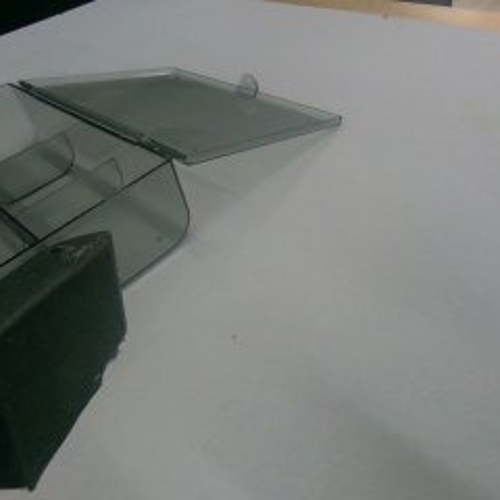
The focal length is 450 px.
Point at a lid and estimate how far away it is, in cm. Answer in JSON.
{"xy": [196, 119], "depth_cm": 31.8}
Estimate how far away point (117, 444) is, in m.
0.156
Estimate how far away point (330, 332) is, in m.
0.181
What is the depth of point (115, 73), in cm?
39.8
